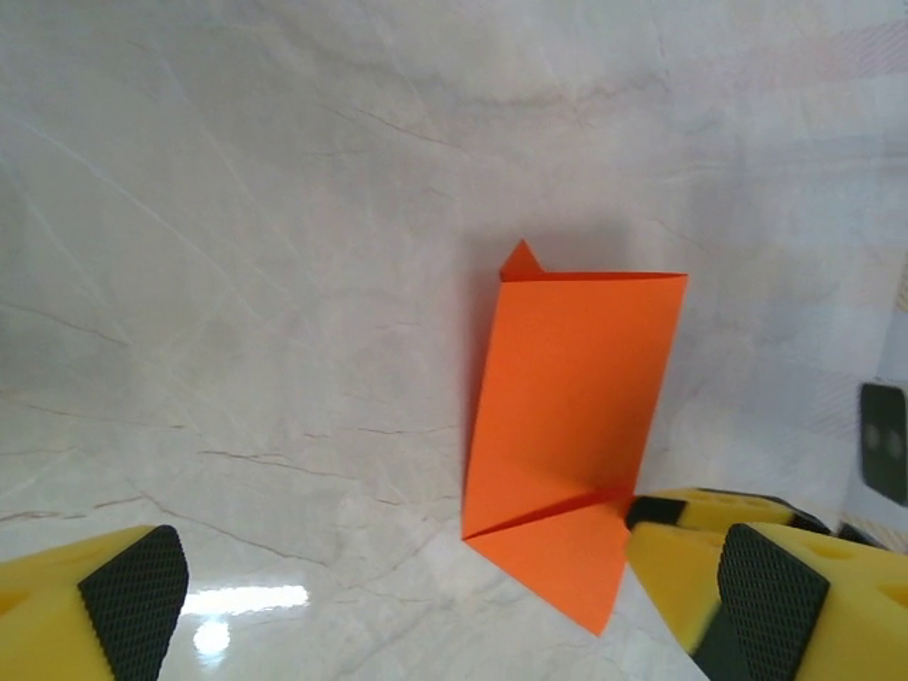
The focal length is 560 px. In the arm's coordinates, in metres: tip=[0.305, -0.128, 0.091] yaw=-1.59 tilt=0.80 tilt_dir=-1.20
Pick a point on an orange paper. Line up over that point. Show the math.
Orange paper: at (582, 339)
Spot straight below the gripper: (255, 442)
Gap right in the image ≈ 0.115 m
Gap up in the image ≈ 0.016 m
Image right, in the arm's axes = (cos(yaw), sin(yaw)) = (cos(-1.59), sin(-1.59)) = (-0.019, -1.000)
Image up, in the arm's axes = (-sin(yaw), cos(yaw)) = (1.000, -0.019)
Move = gap right · image right + gap up · image up = 0.115 · (-0.019, -1.000) + 0.016 · (1.000, -0.019) = (0.014, -0.115) m
Target = tip + move = (0.305, -0.128) + (0.014, -0.115) = (0.319, -0.243) m
Distance to move = √(0.014² + (-0.115)²) = 0.116 m
Lined up already (within 0.02 m)? 0.116 ≥ 0.02, so no
